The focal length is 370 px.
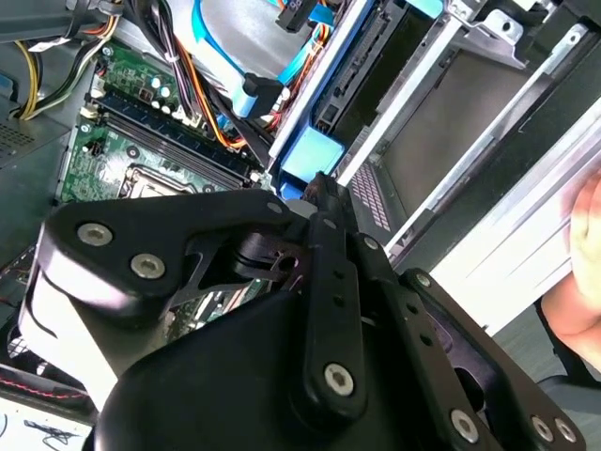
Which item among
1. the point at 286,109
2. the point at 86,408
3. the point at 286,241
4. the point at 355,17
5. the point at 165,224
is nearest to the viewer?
the point at 165,224

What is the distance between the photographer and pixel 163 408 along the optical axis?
5.3 centimetres

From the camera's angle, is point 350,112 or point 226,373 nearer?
point 226,373

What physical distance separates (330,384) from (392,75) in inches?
5.87

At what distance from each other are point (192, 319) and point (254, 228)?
0.279 meters

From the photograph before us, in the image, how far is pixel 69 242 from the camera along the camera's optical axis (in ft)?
0.219

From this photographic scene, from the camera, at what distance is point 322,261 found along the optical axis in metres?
0.094

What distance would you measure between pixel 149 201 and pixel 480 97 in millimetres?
212

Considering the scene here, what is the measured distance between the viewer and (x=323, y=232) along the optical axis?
11.2 cm

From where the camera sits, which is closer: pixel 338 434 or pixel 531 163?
pixel 338 434

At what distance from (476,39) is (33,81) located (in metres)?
0.307

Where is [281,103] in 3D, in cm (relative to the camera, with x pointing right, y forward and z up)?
(-1.2, 25.4, 8.2)

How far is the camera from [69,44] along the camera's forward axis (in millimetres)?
299

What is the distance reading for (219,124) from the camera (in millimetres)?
280

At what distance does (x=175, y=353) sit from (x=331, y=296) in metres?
0.036

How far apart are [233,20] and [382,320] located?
283mm

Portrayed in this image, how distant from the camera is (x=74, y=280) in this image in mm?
66

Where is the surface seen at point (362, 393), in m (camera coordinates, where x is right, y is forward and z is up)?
(0.011, 0.064, -0.030)

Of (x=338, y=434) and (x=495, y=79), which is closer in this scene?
(x=338, y=434)

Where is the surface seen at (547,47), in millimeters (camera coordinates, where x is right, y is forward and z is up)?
(100, 148, 71)

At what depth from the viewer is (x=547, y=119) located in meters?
0.157

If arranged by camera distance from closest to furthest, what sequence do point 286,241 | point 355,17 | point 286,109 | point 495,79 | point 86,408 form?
point 286,241, point 355,17, point 495,79, point 286,109, point 86,408

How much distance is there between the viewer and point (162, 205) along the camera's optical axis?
8.9 cm
